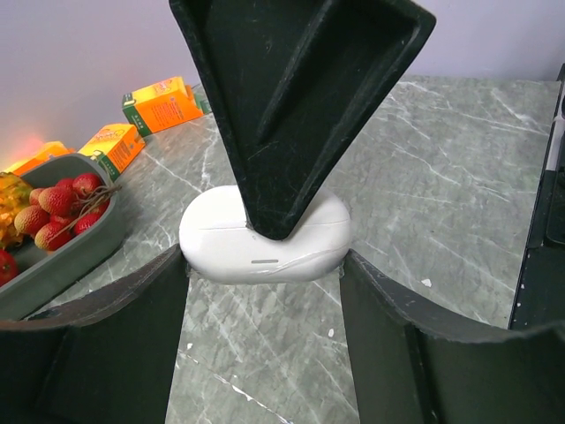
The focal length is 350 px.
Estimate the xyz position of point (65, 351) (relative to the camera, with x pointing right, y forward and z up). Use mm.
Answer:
(-39, 62, -25)

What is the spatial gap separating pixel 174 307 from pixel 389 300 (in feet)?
0.245

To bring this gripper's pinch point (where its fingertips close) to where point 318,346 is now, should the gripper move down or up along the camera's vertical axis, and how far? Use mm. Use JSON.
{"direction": "down", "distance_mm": 104}

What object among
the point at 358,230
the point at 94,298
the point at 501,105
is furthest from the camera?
the point at 501,105

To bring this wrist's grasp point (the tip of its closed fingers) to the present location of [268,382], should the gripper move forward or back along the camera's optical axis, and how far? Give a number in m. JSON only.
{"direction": "forward", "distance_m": 0.155}

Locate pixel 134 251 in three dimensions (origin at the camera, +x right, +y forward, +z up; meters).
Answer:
(-0.197, 0.463, -0.050)

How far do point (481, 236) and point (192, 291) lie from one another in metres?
0.321

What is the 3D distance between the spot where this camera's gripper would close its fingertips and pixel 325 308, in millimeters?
213

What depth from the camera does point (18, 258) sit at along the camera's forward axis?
0.497m

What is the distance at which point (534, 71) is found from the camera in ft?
1.859

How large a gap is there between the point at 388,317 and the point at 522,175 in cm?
42.4

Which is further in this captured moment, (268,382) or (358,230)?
(358,230)

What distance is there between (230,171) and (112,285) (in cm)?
45.5

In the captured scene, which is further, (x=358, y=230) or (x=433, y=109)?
(x=433, y=109)

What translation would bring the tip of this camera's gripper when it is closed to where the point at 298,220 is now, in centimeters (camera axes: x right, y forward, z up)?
(1.2, -3.1, 1.6)

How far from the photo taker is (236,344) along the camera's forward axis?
1.104ft

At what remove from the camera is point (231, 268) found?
0.419 ft

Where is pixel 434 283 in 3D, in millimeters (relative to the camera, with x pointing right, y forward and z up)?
(150, 335, -67)

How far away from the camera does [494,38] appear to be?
1.853ft

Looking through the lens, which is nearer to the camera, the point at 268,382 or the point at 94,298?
the point at 94,298

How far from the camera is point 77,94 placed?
0.653 m

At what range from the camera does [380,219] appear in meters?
0.407

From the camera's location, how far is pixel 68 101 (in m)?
0.645

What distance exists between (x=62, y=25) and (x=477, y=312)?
756mm

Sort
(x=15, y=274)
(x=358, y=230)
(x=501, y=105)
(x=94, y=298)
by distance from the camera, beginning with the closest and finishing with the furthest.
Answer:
(x=94, y=298) → (x=358, y=230) → (x=15, y=274) → (x=501, y=105)

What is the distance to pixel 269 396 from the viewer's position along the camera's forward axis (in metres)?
0.296

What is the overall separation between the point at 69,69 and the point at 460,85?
0.695 meters
